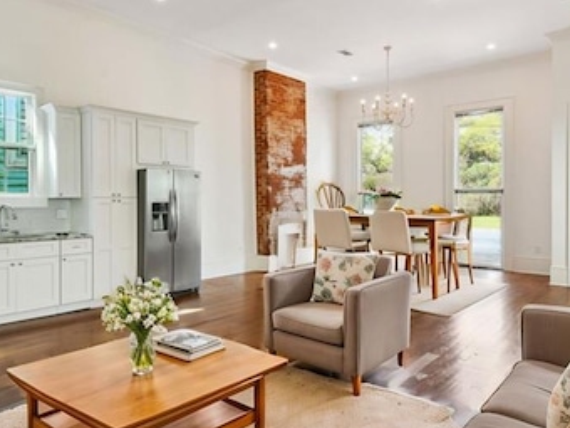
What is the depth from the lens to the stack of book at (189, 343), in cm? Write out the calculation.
Opposite edges: (156, 337), (216, 352)
True size across the view ≈ 31.4 cm
Size in pixels = √((216 − 156)² + (352 − 337)²) = 62 px
Focal length ≈ 470 px
Depth = focal length × true size / size in pixels = 470 × 31.4 / 62 = 238.0 cm
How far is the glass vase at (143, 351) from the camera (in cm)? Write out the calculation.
Opposite edges: (138, 333), (140, 376)
True size across the view ≈ 19.7 cm
Size in pixels = √((140 − 138)² + (376 − 333)²) = 43 px
Depth = focal length × true size / size in pixels = 470 × 19.7 / 43 = 215.3 cm
